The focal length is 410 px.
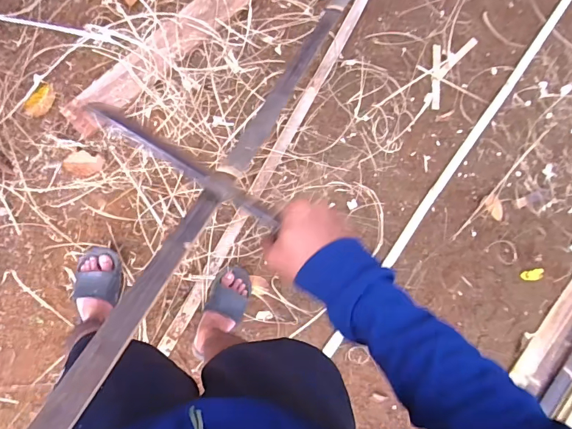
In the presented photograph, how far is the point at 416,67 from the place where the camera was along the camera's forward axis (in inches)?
54.61

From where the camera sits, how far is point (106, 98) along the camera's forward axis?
114.2cm

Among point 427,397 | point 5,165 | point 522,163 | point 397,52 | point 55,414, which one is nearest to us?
point 55,414

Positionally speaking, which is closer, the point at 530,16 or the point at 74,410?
the point at 74,410

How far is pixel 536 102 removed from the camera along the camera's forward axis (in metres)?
1.532

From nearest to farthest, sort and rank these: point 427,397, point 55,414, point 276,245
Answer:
point 55,414
point 427,397
point 276,245

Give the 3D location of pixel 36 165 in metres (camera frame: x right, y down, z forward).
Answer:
(-0.715, -0.140, 1.178)

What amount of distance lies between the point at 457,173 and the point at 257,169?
2.343 feet

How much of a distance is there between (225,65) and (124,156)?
39.8 cm

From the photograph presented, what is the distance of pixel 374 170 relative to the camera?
1366 millimetres

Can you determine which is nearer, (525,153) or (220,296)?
(220,296)

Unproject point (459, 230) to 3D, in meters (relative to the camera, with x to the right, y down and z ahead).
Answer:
(0.608, 0.055, 1.441)

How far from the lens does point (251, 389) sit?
1.714 feet

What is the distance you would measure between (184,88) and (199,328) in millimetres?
705

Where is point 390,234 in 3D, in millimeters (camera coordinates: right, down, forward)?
(350, 69, 1378)

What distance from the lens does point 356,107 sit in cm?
132.6

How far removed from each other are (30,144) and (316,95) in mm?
850

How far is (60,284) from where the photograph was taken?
1181 mm

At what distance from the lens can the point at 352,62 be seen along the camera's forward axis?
1327 millimetres

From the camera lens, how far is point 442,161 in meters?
1.419

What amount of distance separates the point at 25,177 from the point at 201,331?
0.673 meters

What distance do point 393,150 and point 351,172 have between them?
0.165 m

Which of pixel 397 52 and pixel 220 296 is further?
pixel 397 52
